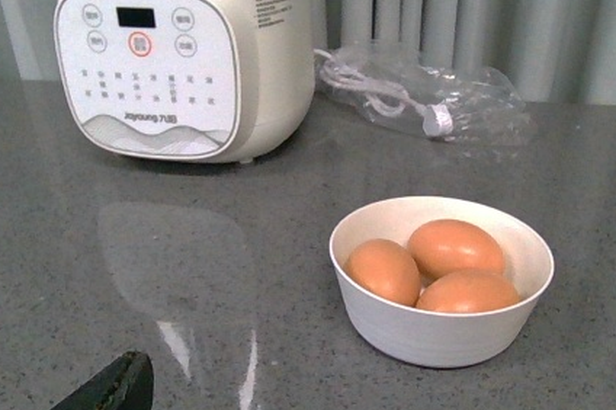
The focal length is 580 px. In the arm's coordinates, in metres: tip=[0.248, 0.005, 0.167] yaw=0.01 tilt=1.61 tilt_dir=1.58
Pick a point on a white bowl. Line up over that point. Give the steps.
White bowl: at (445, 326)
Spot straight below the gripper: below the picture
Error right in the picture ≈ 0.043 m
Error up in the picture ≈ 0.143 m
Picture right, in the arm's axes = (cos(yaw), sin(yaw)) = (cos(0.01), sin(0.01)) = (1.000, 0.010)
Picture up, in the arm's axes = (-sin(yaw), cos(yaw)) = (-0.010, 1.000)
Move = error right × picture right + error up × picture up = 0.043 × (1.000, 0.010) + 0.143 × (-0.010, 1.000) = (0.042, 0.143) m
New position = tip + move = (0.248, 0.005) + (0.042, 0.143) = (0.290, 0.148) m
Distance to move = √(0.042² + 0.143²) = 0.149 m
Lined up before the move (within 0.02 m)? 0.149 ≥ 0.02, so no
